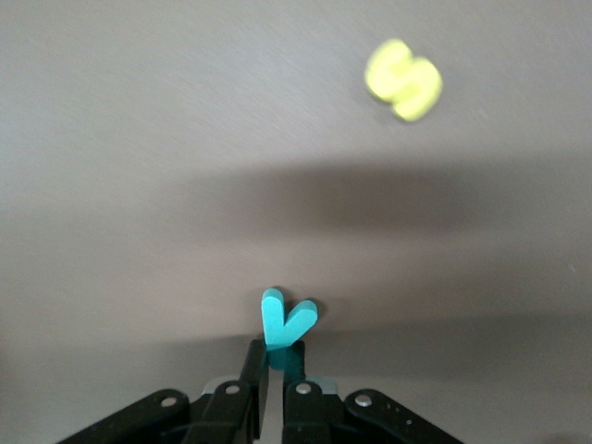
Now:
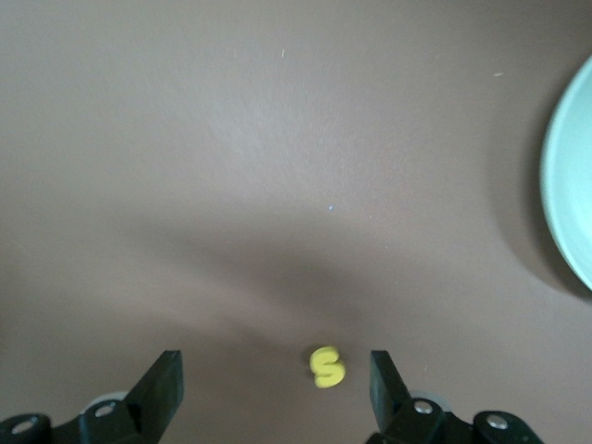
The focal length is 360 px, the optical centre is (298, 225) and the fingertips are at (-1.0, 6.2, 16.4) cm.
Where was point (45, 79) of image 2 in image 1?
out of view
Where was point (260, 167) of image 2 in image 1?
out of view
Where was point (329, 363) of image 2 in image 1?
[401, 69]
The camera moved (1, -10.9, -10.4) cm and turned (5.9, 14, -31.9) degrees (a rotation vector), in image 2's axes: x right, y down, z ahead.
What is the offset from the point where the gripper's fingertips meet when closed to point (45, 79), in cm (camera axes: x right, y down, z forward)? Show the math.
In image 1: out of view, so can't triangulate
Depth ≈ 22.2 cm
Right of the camera ≈ -15.8 cm
Down from the camera ≈ -9.2 cm
From the fingertips = (right, down, depth) − fingertips = (-15.8, -9.2, 22.2) − (-1.0, 6.2, 16.4) = (-14.8, -15.4, 5.8) cm
Between the fingers? no
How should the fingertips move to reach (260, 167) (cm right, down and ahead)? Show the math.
In image 1: out of view, so can't triangulate
Depth ≈ 23.2 cm
Right of the camera = (x − centre x) × depth ÷ focal length = (260 − 298) × 23.2 ÷ 360 = -2.4 cm
Down from the camera = (y − centre y) × depth ÷ focal length = (167 − 225) × 23.2 ÷ 360 = -3.7 cm
From the fingertips = (right, down, depth) − fingertips = (-2.4, -3.7, 23.2) − (-1.0, 6.2, 16.4) = (-1.4, -9.9, 6.8) cm
Between the fingers? no
